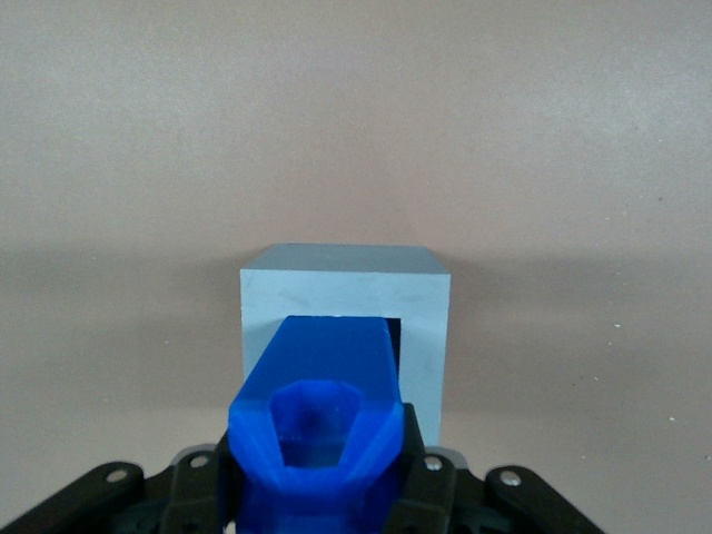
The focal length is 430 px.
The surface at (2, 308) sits 27 cm from the camera.
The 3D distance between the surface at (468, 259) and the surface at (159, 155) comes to 19 cm.
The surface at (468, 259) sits 26 cm from the camera.
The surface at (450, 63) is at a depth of 24 cm.
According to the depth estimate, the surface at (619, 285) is 27 cm from the camera.
